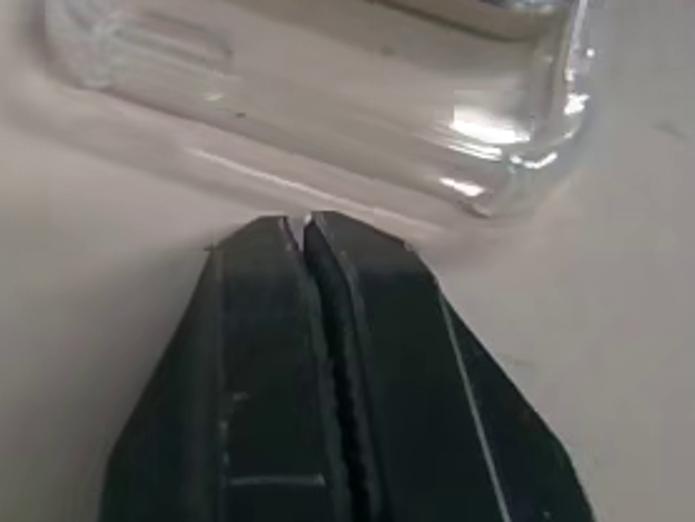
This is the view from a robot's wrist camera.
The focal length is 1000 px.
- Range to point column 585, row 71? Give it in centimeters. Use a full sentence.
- From the lens, point column 585, row 71 is about 11.8 cm away.
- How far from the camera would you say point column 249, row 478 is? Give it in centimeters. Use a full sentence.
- From where the picture was taken, point column 249, row 478 is about 6.2 cm away.
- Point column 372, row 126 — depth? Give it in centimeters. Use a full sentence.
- Looking through the camera, point column 372, row 126 is about 10.8 cm away.
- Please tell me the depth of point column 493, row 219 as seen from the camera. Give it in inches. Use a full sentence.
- Point column 493, row 219 has a depth from the camera of 4.4 in.
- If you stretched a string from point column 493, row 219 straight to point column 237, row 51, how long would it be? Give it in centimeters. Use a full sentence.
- The straight-line distance between point column 493, row 219 and point column 237, row 51 is 3.3 cm.
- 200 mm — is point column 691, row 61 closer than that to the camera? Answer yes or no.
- yes
